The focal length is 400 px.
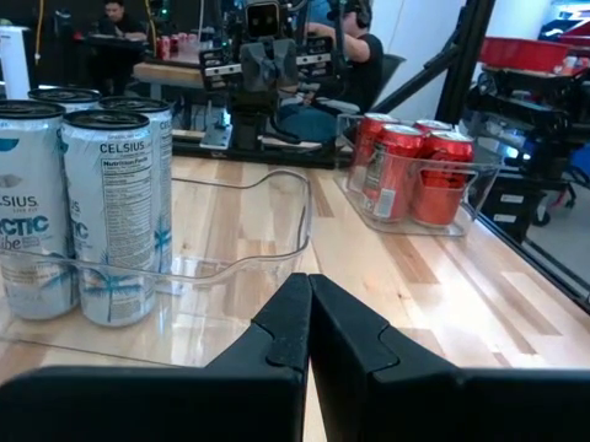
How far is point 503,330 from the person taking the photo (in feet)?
1.111

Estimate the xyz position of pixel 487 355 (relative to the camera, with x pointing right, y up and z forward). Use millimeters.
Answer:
(146, -102, 309)

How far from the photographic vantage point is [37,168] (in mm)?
250

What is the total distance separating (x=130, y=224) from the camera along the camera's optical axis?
276 mm

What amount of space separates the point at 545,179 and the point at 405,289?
0.613m

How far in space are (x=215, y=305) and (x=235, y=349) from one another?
0.838 ft

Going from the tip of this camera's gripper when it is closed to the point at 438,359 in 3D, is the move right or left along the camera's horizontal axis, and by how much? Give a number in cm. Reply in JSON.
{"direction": "right", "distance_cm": 1.9}

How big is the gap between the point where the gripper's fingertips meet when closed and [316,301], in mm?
22

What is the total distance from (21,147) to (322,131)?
1.891ft

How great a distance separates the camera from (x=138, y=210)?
0.908ft

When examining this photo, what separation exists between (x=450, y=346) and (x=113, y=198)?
27.1cm

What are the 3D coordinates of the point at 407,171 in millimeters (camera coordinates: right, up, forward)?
(139, 62, 504)

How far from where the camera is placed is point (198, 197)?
1.548 feet

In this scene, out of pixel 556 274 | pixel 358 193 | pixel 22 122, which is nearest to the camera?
pixel 22 122

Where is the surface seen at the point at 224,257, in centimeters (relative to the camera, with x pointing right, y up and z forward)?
(-6.7, -3.4, 37.0)

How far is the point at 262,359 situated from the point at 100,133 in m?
0.224

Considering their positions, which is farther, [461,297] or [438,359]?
[461,297]

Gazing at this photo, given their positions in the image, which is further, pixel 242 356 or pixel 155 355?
pixel 155 355

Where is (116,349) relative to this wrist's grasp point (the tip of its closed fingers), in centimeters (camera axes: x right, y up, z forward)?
(-12.3, -6.6, 14.7)

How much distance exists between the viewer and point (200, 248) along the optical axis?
14.84 inches

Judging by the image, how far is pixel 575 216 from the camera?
9.232ft

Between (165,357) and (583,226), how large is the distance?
310.8 centimetres

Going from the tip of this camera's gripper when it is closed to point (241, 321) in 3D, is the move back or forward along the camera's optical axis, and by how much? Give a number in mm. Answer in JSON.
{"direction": "forward", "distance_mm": 189}

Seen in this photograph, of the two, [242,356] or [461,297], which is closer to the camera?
[242,356]

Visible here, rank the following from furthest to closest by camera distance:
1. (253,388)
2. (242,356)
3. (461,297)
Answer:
(461,297), (242,356), (253,388)

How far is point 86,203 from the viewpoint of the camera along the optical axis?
0.259m

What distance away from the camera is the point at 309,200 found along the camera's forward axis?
50.6 cm
